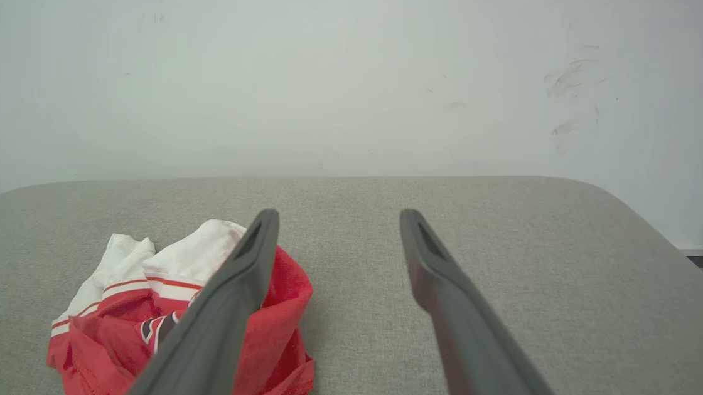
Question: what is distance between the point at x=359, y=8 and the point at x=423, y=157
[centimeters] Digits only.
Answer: 29.6

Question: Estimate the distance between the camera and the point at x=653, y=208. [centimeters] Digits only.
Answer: 65.7

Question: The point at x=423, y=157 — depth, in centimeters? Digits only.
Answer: 63.7

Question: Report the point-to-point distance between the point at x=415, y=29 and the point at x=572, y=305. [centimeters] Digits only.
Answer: 46.2

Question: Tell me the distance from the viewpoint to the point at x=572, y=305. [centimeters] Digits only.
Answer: 27.4

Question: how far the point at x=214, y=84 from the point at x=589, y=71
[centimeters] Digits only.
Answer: 67.9

